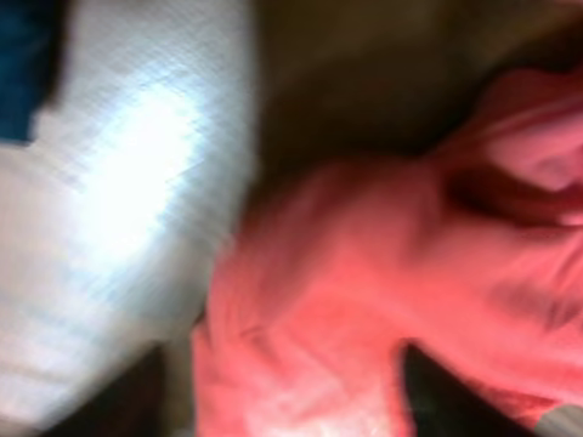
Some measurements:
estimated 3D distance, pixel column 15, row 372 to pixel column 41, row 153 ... 0.131 m
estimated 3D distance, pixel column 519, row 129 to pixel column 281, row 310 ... 0.102 m
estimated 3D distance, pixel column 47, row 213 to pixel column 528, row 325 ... 0.187 m
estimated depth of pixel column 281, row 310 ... 0.156 m
